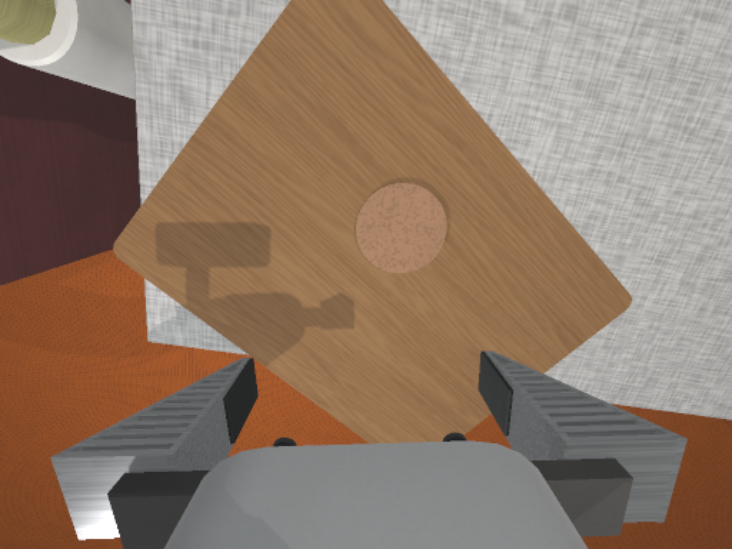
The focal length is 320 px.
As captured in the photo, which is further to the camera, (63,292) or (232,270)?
(63,292)

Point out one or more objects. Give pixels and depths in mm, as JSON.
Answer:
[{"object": "coaster", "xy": [401, 228], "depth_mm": 316}]

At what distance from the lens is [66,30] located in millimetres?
248

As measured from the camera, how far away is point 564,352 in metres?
0.37

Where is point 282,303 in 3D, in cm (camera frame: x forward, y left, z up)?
(34.4, 9.0, -3.2)

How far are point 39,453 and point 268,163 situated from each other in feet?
6.50

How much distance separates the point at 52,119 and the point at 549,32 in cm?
65.2

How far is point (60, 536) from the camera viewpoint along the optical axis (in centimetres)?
158.8

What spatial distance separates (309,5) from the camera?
10.30 inches

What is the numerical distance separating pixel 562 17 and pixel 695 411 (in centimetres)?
47.6

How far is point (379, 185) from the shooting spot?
1.007ft

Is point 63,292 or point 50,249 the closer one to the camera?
point 50,249

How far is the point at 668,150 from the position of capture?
0.30 m

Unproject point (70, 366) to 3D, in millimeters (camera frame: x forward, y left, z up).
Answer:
(1285, 1187, -371)

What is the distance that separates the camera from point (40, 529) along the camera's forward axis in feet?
5.15

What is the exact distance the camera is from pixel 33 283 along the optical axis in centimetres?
117.4

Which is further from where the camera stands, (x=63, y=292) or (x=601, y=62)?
(x=63, y=292)
